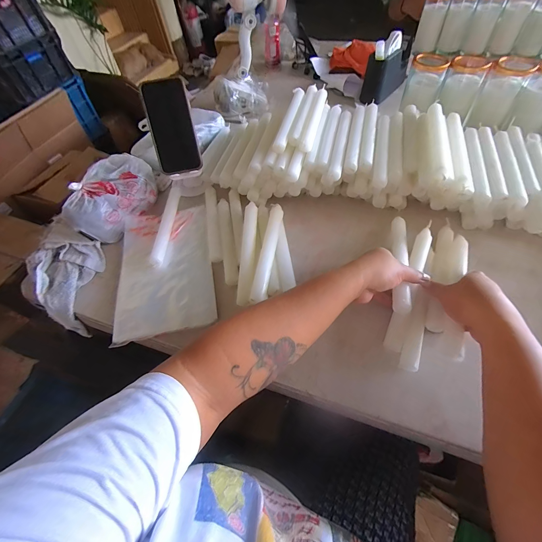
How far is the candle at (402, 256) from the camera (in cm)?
41.9
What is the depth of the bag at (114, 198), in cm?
53.3
